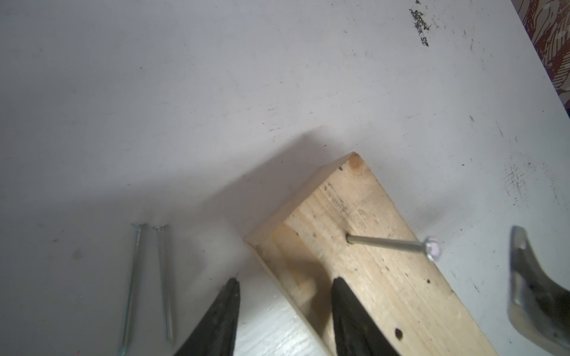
- How far into the scene is the surface at column 324, row 325, counting from the camera (centimeters)? Roughly is fine. Say it as you would aloud.
- nine centimetres
- How far into the scene is the surface at column 255, row 192, counting from the camera (centimeters)? Roughly is fine. Say it as you would aloud.
- thirteen centimetres
- How far into the scene is the surface at column 420, row 134, counting from the camera (centimeters)? Roughly is fine. Say it as you would aloud.
- twenty centimetres
- How far into the scene is the surface at column 93, row 44, counting from the camera (centimeters)? Roughly is fine. Say it as you would aloud.
- twelve centimetres
- How far into the scene is the surface at column 129, row 299, counting from the camera (centimeters)? Roughly is fine. Say it as you would aloud.
- ten centimetres
